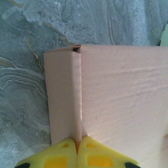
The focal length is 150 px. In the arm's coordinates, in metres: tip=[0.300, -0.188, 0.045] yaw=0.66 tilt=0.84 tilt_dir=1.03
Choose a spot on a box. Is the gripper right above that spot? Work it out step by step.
Box: at (129, 98)
Spot straight below the gripper: (52, 135)
Offset right in the image: about 0.046 m
Offset up in the image: about 0.025 m
Image right, in the arm's axes = (cos(yaw), sin(yaw)) = (cos(0.66), sin(0.66)) = (0.790, 0.613)
Image up, in the arm's axes = (-sin(yaw), cos(yaw)) = (-0.613, 0.790)
Move = offset right * image right + offset up * image up = 0.046 * (0.790, 0.613) + 0.025 * (-0.613, 0.790) = (0.021, 0.048) m
Target = tip + move = (0.300, -0.188) + (0.021, 0.048) = (0.321, -0.140) m
Length of the move = sqrt(0.021^2 + 0.048^2) = 0.052 m
Lined up (within 0.02 m)? 0.052 >= 0.02, so no
